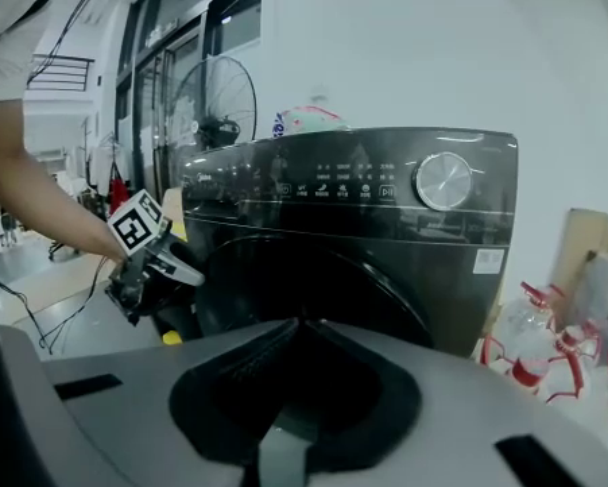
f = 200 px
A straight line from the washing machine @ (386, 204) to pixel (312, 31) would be 1.239 metres long.
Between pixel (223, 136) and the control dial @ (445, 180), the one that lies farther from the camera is pixel (223, 136).
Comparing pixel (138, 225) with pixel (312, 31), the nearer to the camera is pixel (138, 225).
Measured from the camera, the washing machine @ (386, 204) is 0.228 metres away.
